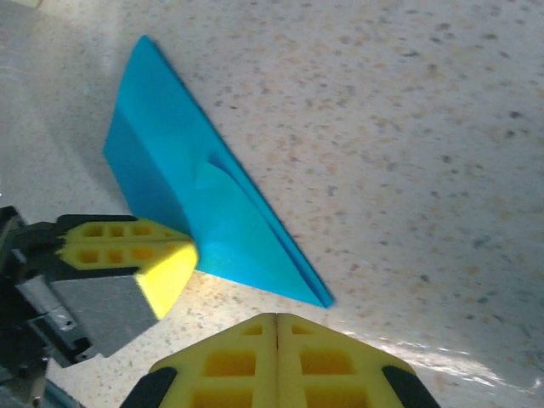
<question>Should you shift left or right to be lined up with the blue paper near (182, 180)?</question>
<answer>left</answer>
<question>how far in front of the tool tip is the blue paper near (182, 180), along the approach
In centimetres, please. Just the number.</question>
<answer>11.3</answer>
